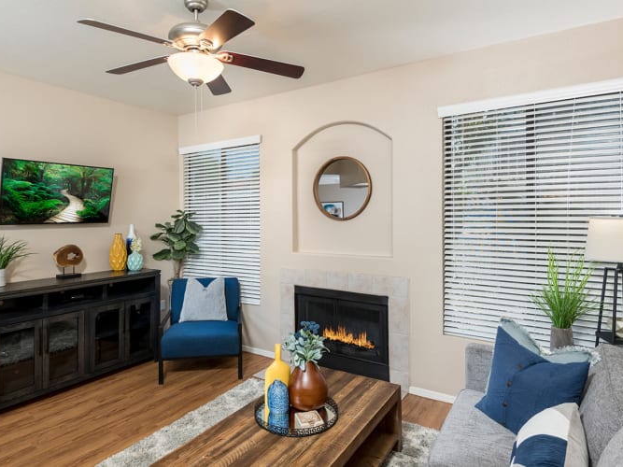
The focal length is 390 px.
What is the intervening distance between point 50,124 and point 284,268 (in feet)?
8.86

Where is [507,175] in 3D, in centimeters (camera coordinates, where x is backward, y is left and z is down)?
(-310, -148, -44)

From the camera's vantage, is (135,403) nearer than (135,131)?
Yes

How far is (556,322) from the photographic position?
2.71m

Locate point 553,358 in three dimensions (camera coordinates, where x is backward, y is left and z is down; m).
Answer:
(-2.02, -1.18, 0.61)

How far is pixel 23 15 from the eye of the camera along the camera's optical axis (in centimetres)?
236

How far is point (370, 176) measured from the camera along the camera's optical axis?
370 cm

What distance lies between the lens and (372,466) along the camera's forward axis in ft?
7.30

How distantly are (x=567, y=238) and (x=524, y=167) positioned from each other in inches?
23.0

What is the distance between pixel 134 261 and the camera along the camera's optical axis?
4.09 m

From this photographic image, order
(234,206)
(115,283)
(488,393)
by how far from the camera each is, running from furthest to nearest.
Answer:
(234,206), (115,283), (488,393)

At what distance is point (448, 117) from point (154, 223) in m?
3.42

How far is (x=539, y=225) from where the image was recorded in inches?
118

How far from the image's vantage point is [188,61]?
2.00 metres

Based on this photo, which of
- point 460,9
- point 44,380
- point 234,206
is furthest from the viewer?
point 234,206

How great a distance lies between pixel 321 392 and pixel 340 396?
0.94 ft

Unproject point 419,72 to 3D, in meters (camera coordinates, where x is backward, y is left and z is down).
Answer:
(-3.36, -0.90, -1.35)

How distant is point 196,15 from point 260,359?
3.27 m

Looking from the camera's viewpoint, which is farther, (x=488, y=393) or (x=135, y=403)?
(x=135, y=403)

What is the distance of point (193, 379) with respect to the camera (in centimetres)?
363

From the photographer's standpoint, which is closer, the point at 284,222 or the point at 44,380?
the point at 44,380

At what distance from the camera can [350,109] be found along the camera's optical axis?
3693mm

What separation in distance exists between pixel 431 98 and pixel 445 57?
32 centimetres
